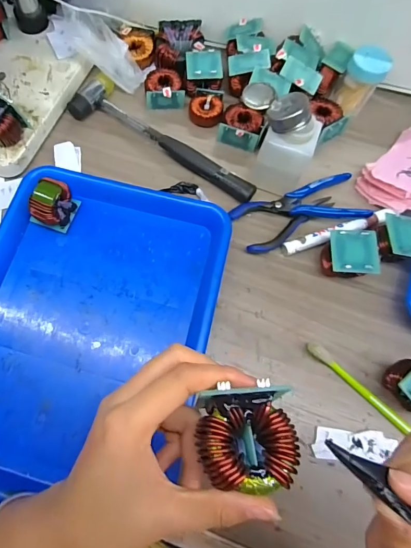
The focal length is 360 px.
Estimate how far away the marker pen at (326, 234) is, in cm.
41.1
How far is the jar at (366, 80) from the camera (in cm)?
45.5
